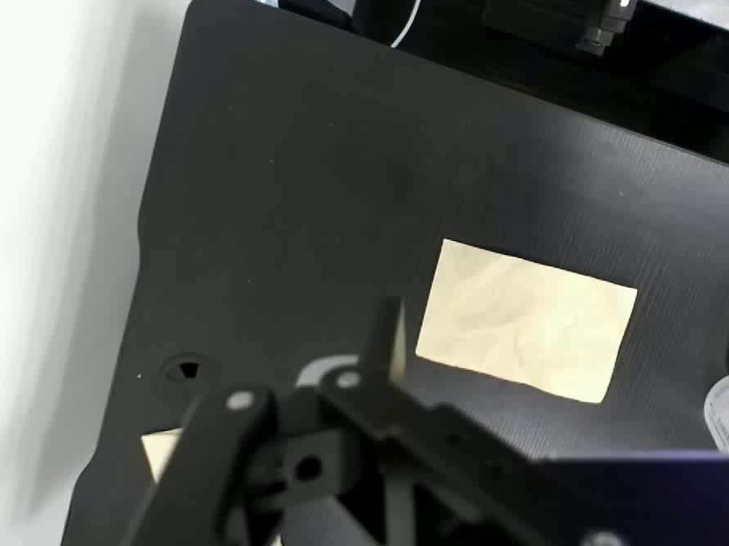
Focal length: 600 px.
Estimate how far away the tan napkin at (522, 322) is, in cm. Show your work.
Physical size ≈ 16.6 cm
Endpoints: (429, 297), (618, 348)
Size in the image = √((618 - 429)² + (348 - 297)²) = 196 px
Distance = focal length × physical size / size in the image = 600 × 16.6 / 196 = 50.8 cm
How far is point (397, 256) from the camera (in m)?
0.518
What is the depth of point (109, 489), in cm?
58.1
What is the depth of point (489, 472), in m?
0.084
